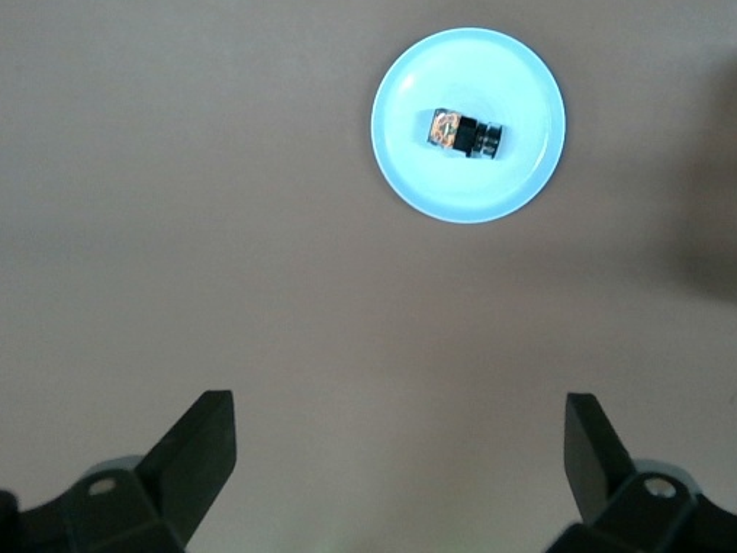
In the image, to point at the light blue plate at (478,73), up or down for the end effector?

up

Must the jaws be moved left so they line up with the light blue plate at (478,73)?

no

What is the remaining forward travel for the fingers to reach the light blue plate at (478,73)? A rough figure will do. Spell it out.

thirty-nine centimetres

